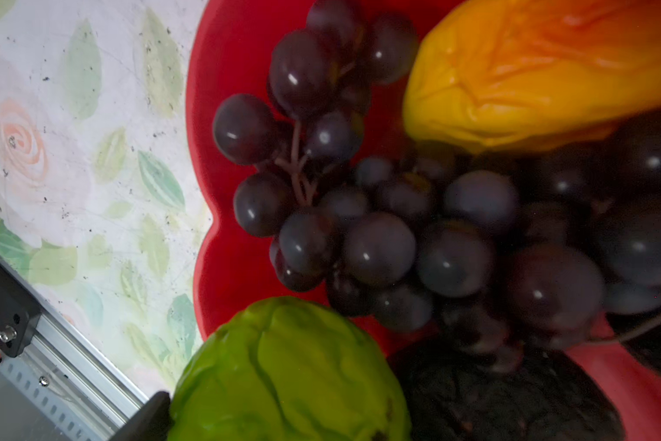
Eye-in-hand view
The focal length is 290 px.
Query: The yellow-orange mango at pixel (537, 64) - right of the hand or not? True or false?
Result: True
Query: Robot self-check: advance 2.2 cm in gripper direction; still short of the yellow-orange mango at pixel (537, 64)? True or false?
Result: False
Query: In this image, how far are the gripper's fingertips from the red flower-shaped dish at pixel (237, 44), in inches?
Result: roughly 4 in
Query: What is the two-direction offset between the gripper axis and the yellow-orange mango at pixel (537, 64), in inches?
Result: To line the gripper up with the yellow-orange mango at pixel (537, 64) in its own frame, it should move 2 in to the right and 4 in up.
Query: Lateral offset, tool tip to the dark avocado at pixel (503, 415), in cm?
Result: Maybe 6 cm to the right.
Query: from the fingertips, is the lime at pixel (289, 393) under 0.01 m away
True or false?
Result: False
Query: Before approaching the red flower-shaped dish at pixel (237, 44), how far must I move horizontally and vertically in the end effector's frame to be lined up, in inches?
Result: The gripper should go 1 in to the left and 4 in up.
